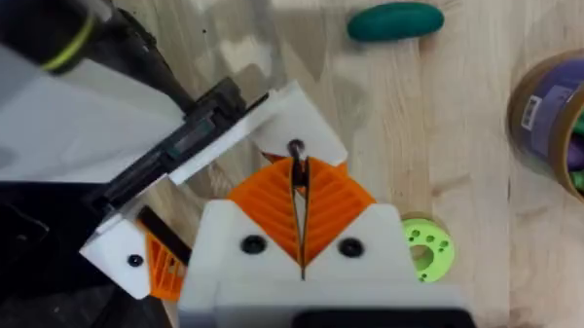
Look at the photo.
the point at x=305, y=11–the bucket at x=536, y=101 distance ... 23.7 centimetres
depth reading for the screw at x=296, y=153 ... 20.4 centimetres
the bucket at x=536, y=101 depth from viewpoint ... 33.5 centimetres
estimated depth of the point at x=162, y=130 ... 17.9 centimetres
the white holder at x=269, y=112 depth ... 18.9 centimetres
